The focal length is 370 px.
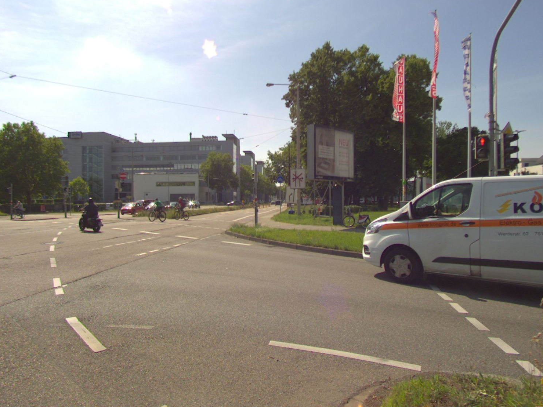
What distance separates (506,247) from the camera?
595 cm

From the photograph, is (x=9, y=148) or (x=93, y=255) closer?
(x=93, y=255)

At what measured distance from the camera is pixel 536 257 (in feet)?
18.7

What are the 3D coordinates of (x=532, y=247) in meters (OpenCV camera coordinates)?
(3.91, 0.63, 5.73)

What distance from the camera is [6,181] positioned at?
58.7 m

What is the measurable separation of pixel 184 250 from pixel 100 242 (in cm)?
388

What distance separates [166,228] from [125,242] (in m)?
6.98

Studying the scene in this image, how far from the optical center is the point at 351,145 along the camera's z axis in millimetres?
21644

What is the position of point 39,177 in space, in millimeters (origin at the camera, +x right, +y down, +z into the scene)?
(-41174, -4426, 62785)

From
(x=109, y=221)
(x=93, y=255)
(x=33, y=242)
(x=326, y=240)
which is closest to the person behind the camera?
(x=93, y=255)

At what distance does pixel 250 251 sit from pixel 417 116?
39.0 m

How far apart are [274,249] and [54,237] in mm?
9262

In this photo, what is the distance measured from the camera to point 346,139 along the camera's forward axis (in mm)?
21255

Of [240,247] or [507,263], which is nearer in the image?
[507,263]

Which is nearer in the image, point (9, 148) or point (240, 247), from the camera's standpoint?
point (240, 247)

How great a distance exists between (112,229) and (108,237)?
434cm

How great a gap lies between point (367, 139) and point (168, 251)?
3589 centimetres

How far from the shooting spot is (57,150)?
63.4m

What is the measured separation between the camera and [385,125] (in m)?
43.5

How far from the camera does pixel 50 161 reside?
6196 cm

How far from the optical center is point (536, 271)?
5.71m

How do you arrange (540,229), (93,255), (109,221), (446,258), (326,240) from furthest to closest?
(109,221) > (326,240) > (93,255) > (446,258) > (540,229)

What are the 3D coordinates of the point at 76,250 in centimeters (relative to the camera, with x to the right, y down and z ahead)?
(-590, 138, 1080)
